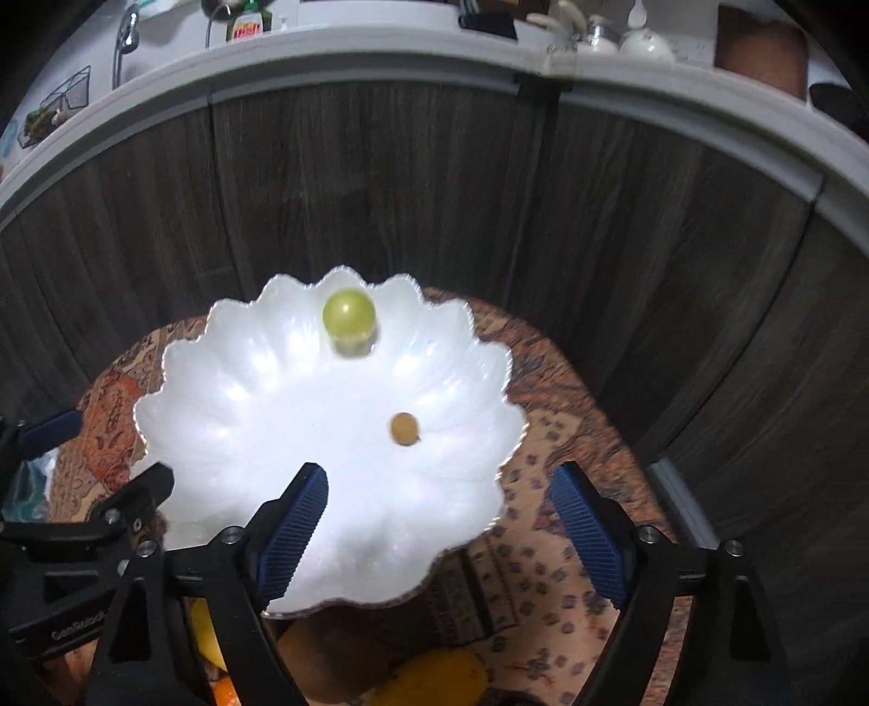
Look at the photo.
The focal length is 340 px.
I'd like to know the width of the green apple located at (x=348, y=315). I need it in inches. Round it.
About 2 inches across.
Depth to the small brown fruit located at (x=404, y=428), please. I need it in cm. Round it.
25 centimetres from the camera.
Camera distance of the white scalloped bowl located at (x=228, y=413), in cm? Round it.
Roughly 24 centimetres.
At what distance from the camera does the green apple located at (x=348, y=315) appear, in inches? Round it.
That's 10 inches.
